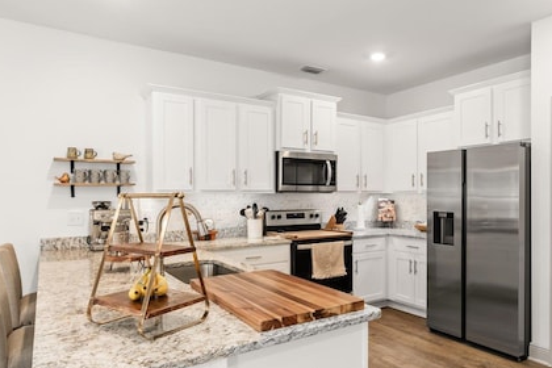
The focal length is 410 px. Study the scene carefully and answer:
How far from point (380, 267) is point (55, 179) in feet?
11.2

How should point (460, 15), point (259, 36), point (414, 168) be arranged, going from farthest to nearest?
point (414, 168), point (259, 36), point (460, 15)

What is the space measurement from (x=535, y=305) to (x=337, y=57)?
2.97 m

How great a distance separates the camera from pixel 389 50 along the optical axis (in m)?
3.99

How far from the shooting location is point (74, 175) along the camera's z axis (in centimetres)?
365

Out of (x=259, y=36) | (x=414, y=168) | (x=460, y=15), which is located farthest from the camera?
(x=414, y=168)

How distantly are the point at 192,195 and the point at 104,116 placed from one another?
41.7 inches

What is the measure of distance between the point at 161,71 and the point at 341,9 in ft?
6.28

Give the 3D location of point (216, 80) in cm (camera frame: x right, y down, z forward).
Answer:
(-61, -108, 449)

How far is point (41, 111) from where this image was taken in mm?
3678

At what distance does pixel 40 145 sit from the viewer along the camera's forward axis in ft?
12.0

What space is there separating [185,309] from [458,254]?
9.50 feet

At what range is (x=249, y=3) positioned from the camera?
314 cm

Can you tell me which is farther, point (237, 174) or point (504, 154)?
point (237, 174)

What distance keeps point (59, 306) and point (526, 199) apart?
10.7ft

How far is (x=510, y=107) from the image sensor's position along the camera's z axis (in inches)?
143

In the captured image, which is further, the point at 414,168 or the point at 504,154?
the point at 414,168

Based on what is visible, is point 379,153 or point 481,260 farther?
point 379,153

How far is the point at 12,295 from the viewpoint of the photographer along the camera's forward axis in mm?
2479

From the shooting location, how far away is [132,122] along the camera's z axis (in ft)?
13.1

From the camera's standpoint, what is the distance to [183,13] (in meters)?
3.35

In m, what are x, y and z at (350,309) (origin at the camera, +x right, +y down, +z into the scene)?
(0.27, 0.45, 1.44)

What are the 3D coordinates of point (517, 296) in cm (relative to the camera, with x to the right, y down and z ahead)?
(198, 92, 313)
